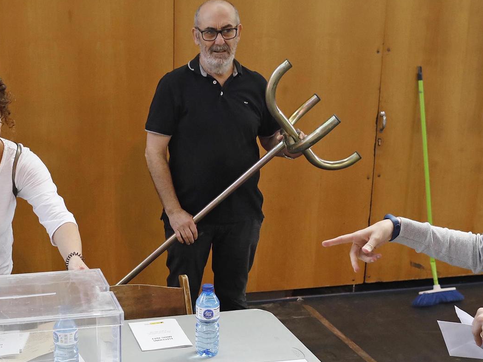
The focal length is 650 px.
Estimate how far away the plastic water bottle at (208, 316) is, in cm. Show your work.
Endpoints: (208, 283), (207, 357)
Physical size ≈ 21.0 cm
Size in pixels = √((208 - 207)² + (357 - 283)²) = 74 px
Distance = focal length × physical size / size in pixels = 650 × 21.0 / 74 = 184.5 cm
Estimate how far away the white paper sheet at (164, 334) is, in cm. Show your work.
Endpoints: (129, 323), (192, 345)
Physical size ≈ 20.7 cm
Size in pixels = √((192 - 129)² + (345 - 323)²) = 67 px
Distance = focal length × physical size / size in pixels = 650 × 20.7 / 67 = 200.8 cm
